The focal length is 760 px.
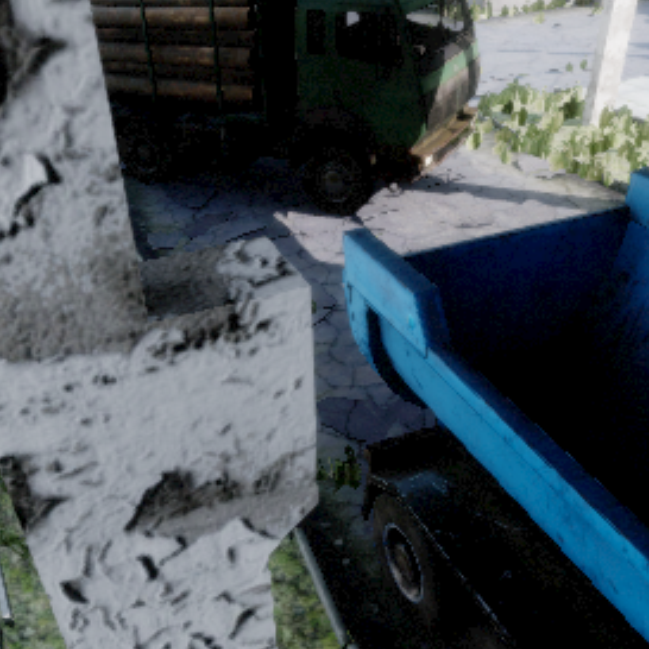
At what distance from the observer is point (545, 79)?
22323 millimetres

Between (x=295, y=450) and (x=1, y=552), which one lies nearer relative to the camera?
(x=295, y=450)

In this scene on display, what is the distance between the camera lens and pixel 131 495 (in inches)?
70.8

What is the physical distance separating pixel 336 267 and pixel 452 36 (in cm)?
533

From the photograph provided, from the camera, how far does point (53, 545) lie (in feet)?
5.80

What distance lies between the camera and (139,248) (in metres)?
13.8

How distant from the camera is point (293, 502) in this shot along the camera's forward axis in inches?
80.0

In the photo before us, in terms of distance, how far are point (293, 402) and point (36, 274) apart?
69 cm

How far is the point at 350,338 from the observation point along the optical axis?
10931 mm

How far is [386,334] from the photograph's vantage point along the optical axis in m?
5.97

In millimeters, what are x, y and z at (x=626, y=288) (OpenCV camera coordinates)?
(2635, -237, 7012)

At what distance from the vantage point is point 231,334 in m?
1.71

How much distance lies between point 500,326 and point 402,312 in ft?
6.53

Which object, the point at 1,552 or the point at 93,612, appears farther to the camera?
the point at 1,552

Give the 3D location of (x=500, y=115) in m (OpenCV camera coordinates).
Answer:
(4.16, -4.80, 19.73)

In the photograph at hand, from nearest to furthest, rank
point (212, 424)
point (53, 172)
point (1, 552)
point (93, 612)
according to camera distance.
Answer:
point (53, 172), point (212, 424), point (93, 612), point (1, 552)

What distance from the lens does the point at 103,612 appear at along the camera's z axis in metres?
1.93

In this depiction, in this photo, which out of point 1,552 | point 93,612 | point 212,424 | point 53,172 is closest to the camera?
point 53,172

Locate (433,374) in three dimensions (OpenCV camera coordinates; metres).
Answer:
(0.74, 0.39, 5.34)

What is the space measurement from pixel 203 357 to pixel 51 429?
370mm

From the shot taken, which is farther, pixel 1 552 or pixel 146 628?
pixel 1 552

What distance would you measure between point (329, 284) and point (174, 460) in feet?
34.9

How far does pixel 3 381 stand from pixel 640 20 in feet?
101
